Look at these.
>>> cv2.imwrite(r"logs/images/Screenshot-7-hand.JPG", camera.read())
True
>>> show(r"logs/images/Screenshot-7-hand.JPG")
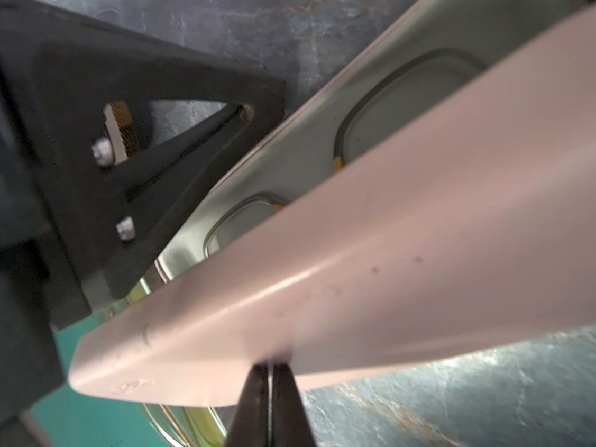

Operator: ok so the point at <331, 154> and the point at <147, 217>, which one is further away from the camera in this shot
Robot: the point at <331, 154>
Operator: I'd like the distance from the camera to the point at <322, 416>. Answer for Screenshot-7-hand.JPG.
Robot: roughly 6.5 inches
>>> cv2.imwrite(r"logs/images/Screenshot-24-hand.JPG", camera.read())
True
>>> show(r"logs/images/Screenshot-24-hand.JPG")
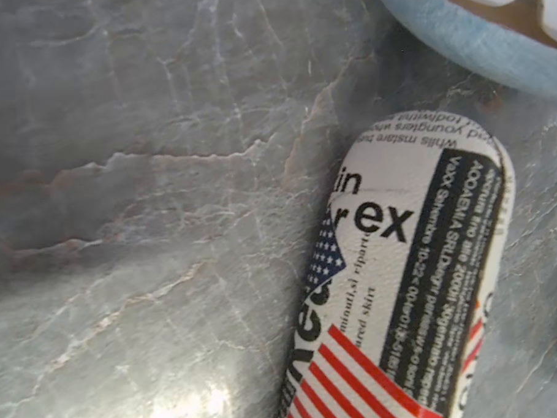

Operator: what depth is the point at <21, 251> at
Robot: roughly 4.5 inches
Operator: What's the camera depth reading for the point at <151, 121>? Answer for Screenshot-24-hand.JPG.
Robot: roughly 5.2 inches
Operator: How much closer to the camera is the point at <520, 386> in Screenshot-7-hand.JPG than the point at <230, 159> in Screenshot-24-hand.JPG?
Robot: 0.9 inches
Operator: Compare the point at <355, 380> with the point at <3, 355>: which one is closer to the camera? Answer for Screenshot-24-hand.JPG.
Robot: the point at <3, 355>
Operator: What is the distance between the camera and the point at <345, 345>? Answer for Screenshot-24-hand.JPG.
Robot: roughly 5.6 inches
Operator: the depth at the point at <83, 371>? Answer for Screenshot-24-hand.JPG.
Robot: roughly 4.9 inches
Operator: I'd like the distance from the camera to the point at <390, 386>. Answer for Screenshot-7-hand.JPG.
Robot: roughly 5.7 inches
